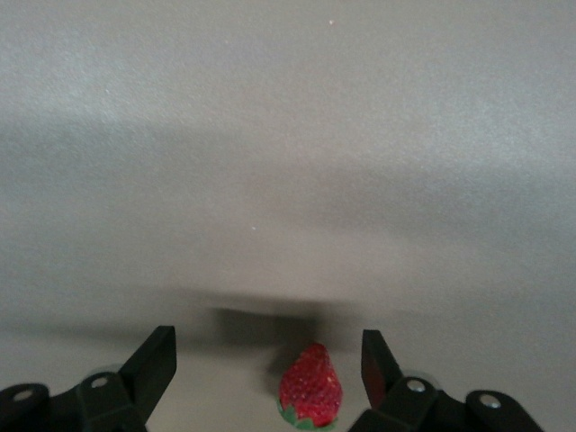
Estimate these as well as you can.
Input: Side of the small red strawberry located at (310, 389) with respect to the end effector: left or right?
Output: Right
Input: I'm the arm. In my wrist camera, how far is the small red strawberry located at (310, 389) above or below where I'm pointing (m)?
Output: Down: 0.012 m
